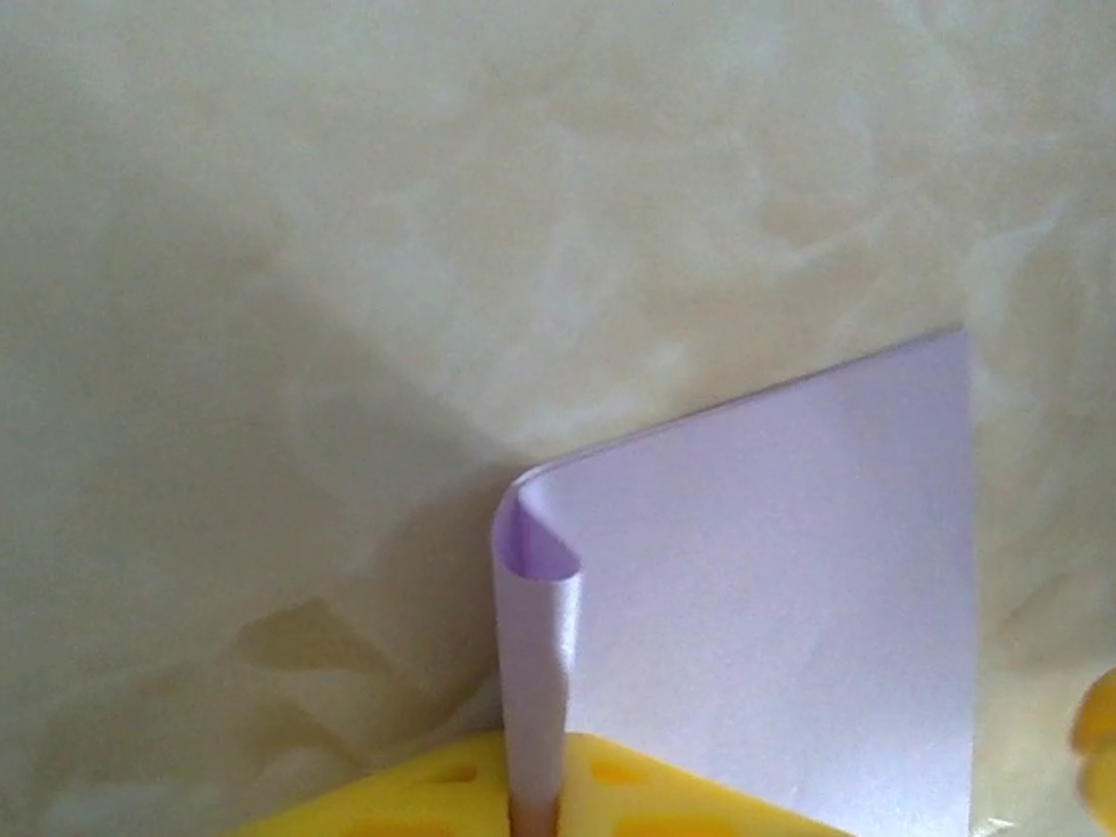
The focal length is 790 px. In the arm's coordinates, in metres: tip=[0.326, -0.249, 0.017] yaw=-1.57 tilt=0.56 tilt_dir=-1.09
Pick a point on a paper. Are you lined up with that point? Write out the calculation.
Paper: at (782, 598)
Where the gripper would land: (527, 762)
Offset right in the picture ~ 0.040 m
Offset up in the picture ~ 0.015 m
Picture right, in the arm's axes = (cos(yaw), sin(yaw)) = (cos(-1.57), sin(-1.57)) = (0.001, -1.000)
Picture up, in the arm's axes = (-sin(yaw), cos(yaw)) = (1.000, 0.001)
Move = offset right * picture right + offset up * picture up = 0.040 * (0.001, -1.000) + 0.015 * (1.000, 0.001) = (0.015, -0.040) m
Goal = tip + move = (0.326, -0.249) + (0.015, -0.040) = (0.341, -0.289) m
Length of the move = sqrt(0.015**2 + (-0.040)**2) = 0.043 m
Lined up (within 0.02 m)? 0.043 >= 0.02, so no
